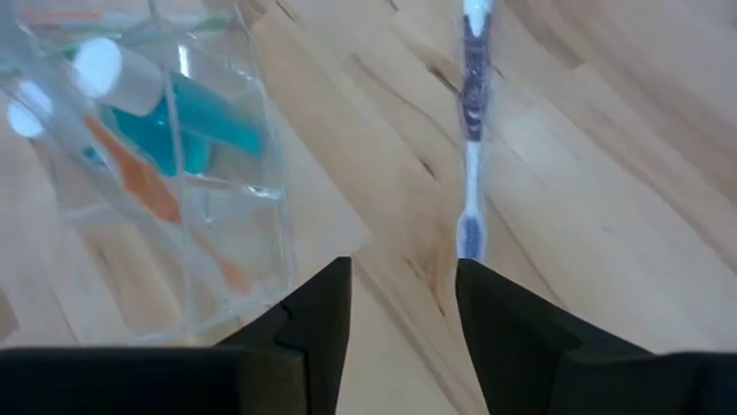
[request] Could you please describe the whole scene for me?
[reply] A purple and white toothbrush lies on a light wooden surface, just beyond the black fingers of a gripper. On the left is a clear container with teal bottles that have white caps, along with an orange toothbrush.
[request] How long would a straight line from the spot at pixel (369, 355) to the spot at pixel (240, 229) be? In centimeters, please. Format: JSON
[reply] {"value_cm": 10.6}
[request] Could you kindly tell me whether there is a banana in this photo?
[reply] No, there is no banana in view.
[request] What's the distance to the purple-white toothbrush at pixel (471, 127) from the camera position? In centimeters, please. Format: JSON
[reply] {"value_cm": 18.8}
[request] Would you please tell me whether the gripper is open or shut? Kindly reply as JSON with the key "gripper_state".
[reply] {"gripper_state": "open"}
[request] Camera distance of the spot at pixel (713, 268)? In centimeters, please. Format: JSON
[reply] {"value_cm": 15.6}
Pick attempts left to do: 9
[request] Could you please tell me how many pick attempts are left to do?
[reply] 9 pick attempts
